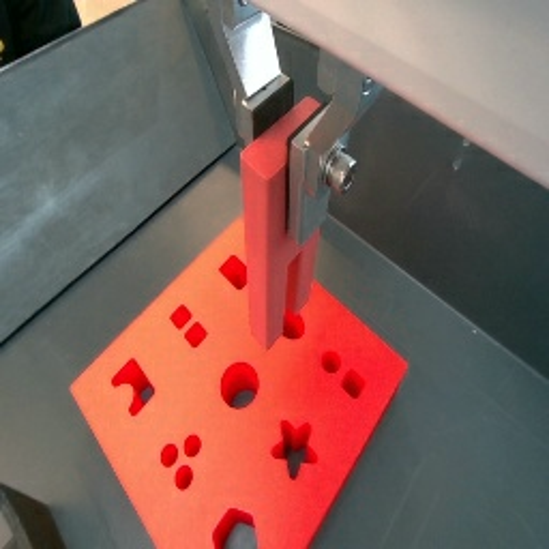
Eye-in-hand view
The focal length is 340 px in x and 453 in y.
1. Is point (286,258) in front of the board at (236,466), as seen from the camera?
yes
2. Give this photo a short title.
Robotic peg insertion task
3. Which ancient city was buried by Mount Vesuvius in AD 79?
Pompeii was buried by the eruption, along with nearby Herculaneum.
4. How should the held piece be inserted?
Line it up with the hole that matches its shape, then lower it gently straight down.
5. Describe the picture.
A metal gripper holds a long red piece above a red board with holes of various shapes, on a dark grey surface.
